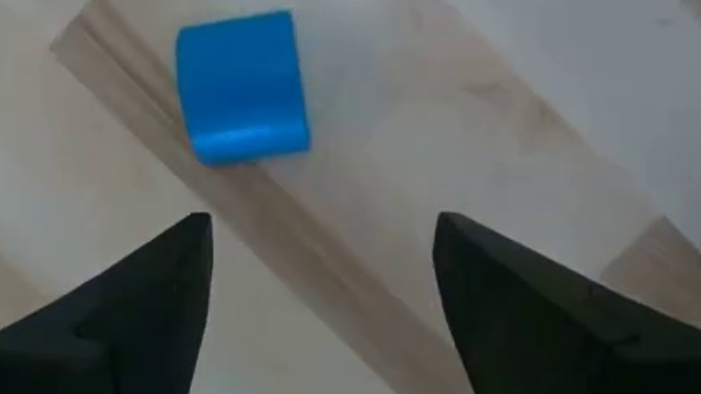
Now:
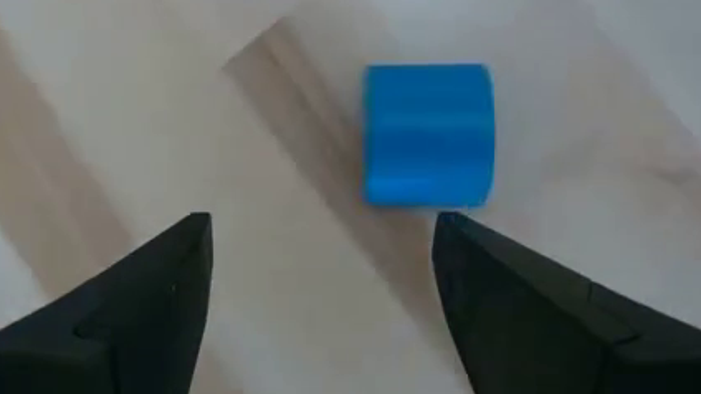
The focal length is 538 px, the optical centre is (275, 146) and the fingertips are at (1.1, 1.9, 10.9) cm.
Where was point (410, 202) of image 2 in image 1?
[240, 155]
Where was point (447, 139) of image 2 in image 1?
[258, 89]
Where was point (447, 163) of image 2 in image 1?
[261, 106]
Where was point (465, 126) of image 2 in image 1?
[272, 74]
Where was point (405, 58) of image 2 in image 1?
[219, 16]
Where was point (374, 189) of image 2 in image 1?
[202, 148]
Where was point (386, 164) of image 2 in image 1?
[206, 123]
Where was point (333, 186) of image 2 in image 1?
[178, 153]
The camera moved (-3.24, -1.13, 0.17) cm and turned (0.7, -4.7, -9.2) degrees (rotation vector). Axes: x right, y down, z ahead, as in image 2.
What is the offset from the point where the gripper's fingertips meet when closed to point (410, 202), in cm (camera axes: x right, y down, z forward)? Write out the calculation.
Same point in image 1: (240, 155)
Lens distortion: small
With the camera's turn undone = (240, 155) rotated by (-0.7, 4.7, 9.2) degrees = (282, 159)
Parallax in x = 282 − 410 = -128 px
Pixels from centre = 282 − 275 = 7 px
Depth = (focal length × move right − pixels from centre × move ahead) ÷ parallax = (538 × (-3.24) − 7 × 0.17) ÷ (-128) = (-1743.12 − 1.19) ÷ (-128) = -1744.31 ÷ (-128) = 13.6 cm
Right of the camera = (x − centre x) × depth ÷ focal length = (410 − 275) × 13.6 ÷ 538 = 3.4 cm
Down from the camera = (y − centre y) × depth ÷ focal length = (202 − 146) × 13.6 ÷ 538 = 1.4 cm
Offset = (right, down, depth) − fingertips = (3.4, 1.4, 13.6) − (1.1, 1.9, 10.9) = (2.3, -0.5, 2.7) cm
Between the fingers? no
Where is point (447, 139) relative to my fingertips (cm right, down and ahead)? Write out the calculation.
Same point in image 1: (258, 89)
Lens distortion: small
With the camera's turn undone = (258, 89) rotated by (-0.7, 4.7, 9.2) degrees = (311, 97)
Parallax in x = 311 − 447 = -136 px
Pixels from centre = 311 − 275 = 36 px
Depth = (focal length × move right − pixels from centre × move ahead) ÷ parallax = (538 × (-3.24) − 36 × 0.17) ÷ (-136) = (-1743.12 − 6.12) ÷ (-136) = -1749.24 ÷ (-136) = 12.9 cm
Right of the camera = (x − centre x) × depth ÷ focal length = (447 − 275) × 12.9 ÷ 538 = 4.1 cm
Down from the camera = (y − centre y) × depth ÷ focal length = (139 − 146) × 12.9 ÷ 538 = -0.2 cm
Offset = (right, down, depth) − fingertips = (4.1, -0.2, 12.9) − (1.1, 1.9, 10.9) = (3.0, -2.1, 2.0) cm
Between the fingers? no
